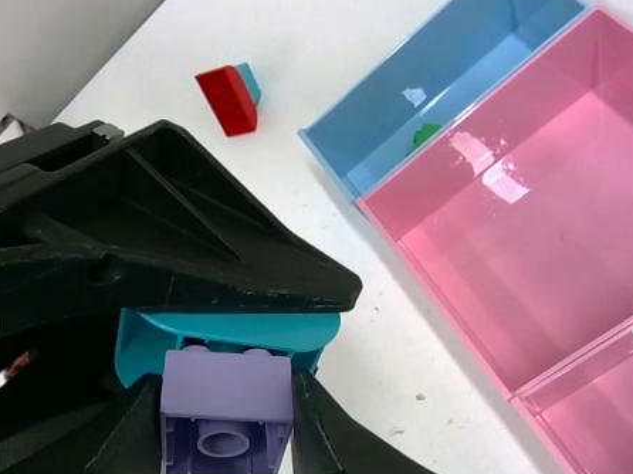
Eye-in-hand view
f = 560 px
Vertical direction in the photo, the red lego near (x=224, y=90) to the narrow pink tray near (x=544, y=220): down.
direction to move the red lego near (x=224, y=90) to reach the narrow pink tray near (x=544, y=220), left or right: right
